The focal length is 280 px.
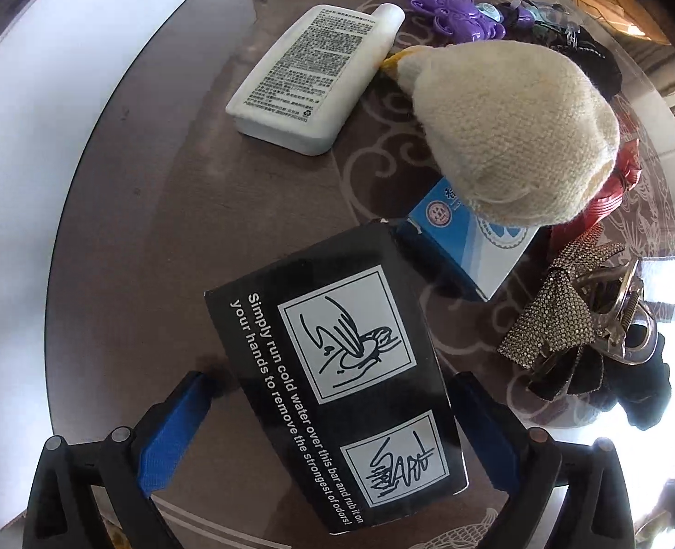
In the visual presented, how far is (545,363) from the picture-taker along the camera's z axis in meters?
0.103

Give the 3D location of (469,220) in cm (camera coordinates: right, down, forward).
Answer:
(4.5, -1.9, 8.7)

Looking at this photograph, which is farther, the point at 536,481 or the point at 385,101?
the point at 385,101

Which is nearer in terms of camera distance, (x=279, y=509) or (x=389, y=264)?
(x=389, y=264)

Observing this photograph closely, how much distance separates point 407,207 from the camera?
0.112 metres

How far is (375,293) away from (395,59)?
10.2 cm

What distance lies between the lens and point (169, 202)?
110 millimetres

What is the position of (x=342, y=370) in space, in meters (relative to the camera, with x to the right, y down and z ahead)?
(0.001, 0.026, 0.075)

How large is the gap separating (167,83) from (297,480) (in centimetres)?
19.8

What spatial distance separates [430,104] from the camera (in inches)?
2.37

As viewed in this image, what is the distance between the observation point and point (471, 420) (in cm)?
8.4

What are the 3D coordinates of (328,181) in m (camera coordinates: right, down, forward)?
(-0.003, -0.038, 0.111)

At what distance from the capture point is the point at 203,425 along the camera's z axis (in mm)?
107

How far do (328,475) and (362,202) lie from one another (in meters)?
0.101

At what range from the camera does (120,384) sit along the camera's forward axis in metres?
0.107

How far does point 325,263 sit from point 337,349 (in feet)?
0.077

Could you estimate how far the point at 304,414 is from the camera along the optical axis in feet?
0.244

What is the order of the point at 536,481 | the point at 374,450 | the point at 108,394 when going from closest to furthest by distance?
the point at 536,481
the point at 374,450
the point at 108,394

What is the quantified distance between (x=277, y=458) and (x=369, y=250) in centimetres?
10.2

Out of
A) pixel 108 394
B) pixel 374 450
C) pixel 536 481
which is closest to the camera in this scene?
pixel 536 481

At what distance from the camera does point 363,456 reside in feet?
0.243

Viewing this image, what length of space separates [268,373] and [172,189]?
0.094 m
